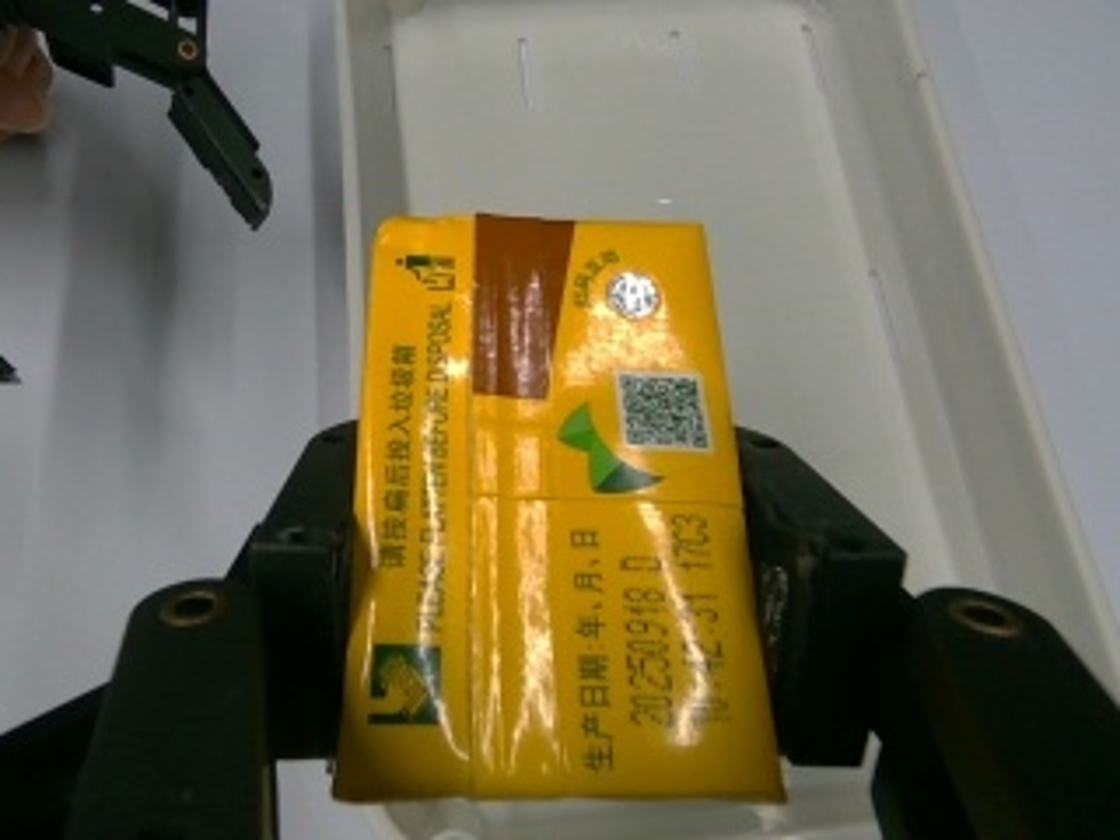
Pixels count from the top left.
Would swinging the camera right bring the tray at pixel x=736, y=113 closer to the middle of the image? yes
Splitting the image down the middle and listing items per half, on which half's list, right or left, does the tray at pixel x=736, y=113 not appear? left
